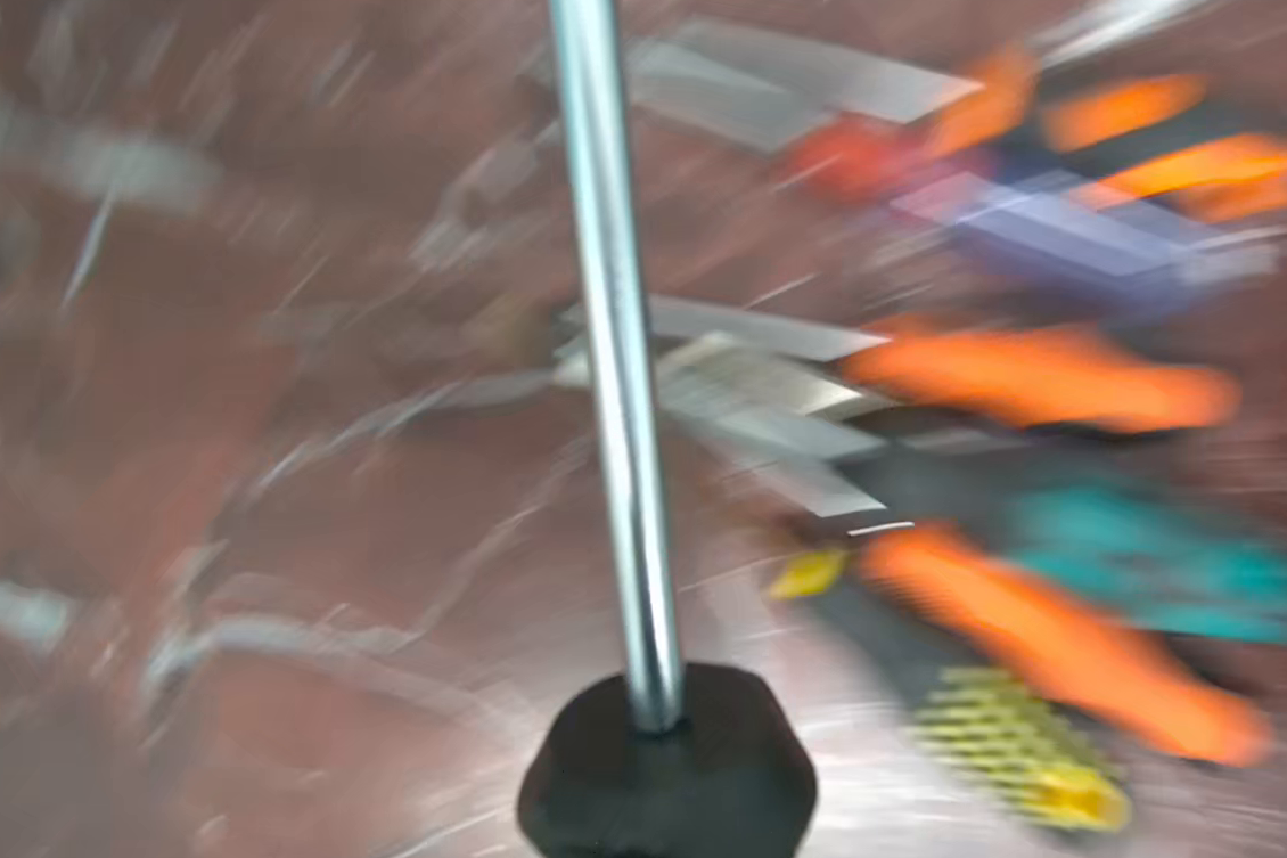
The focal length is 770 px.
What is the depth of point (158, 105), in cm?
17.7
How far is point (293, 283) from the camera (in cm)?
18.2
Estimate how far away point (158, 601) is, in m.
0.186
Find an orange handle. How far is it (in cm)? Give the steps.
Position in the image: (1079, 658)
Edges: (1041, 694), (1088, 607)
Size in the image = √((1088 − 1041)² + (694 − 607)²) = 99 px
True size ≈ 2.3 cm
Depth = focal length × true size ÷ size in the image = 770 × 2.3 ÷ 99 = 17.9 cm
